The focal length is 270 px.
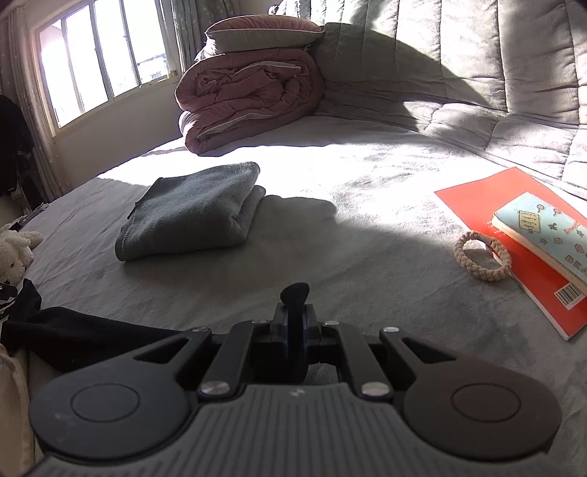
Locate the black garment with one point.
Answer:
(73,334)

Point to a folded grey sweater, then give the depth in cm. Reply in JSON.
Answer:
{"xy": [191, 213], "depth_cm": 28.0}

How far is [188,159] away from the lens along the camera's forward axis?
0.766 meters

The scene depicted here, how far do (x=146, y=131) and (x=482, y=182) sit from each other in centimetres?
251.7

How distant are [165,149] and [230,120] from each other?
486 mm

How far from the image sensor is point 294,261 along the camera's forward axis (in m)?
0.256

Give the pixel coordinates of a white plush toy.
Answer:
(15, 253)

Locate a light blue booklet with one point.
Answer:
[543,235]

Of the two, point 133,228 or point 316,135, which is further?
point 316,135

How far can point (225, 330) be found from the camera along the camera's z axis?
0.202 metres

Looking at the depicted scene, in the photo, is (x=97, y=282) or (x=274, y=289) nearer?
(x=274, y=289)

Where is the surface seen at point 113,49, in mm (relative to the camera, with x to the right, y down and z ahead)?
(-1694, -1805, 1613)

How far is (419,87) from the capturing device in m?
0.471

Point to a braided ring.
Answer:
[482,257]

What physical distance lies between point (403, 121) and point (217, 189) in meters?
0.421

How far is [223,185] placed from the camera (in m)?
0.308

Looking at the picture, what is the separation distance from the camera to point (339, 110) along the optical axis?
0.737m

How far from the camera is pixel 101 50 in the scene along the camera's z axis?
1.548 m

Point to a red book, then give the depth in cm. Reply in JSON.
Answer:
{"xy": [477, 206], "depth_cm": 25.5}

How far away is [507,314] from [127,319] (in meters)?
0.332

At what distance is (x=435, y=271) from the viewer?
0.202 m

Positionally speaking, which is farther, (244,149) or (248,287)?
(244,149)

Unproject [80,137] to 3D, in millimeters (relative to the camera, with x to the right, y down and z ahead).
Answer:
(-1977, -976, 1790)
